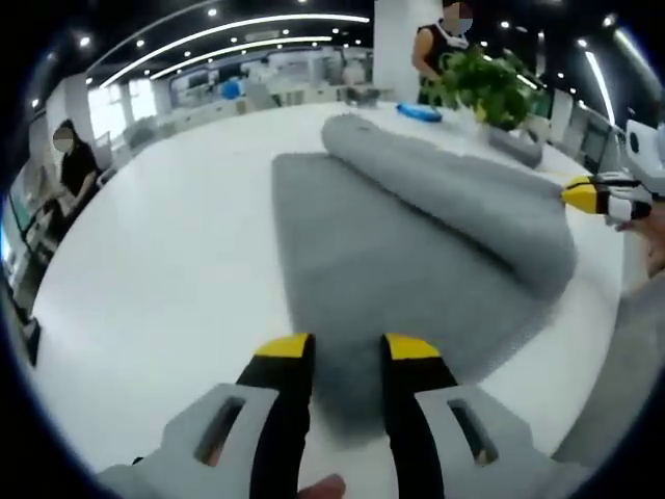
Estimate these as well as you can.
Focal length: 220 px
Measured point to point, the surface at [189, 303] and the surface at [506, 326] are 25.9 centimeters apart.
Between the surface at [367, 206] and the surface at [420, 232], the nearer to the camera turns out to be the surface at [420, 232].
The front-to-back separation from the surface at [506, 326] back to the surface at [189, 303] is 3.7 centimeters.
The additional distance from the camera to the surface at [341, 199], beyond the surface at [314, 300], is 9.0 centimeters.
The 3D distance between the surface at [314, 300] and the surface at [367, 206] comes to 12.0 centimeters.
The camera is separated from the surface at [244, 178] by 31.8 centimeters.
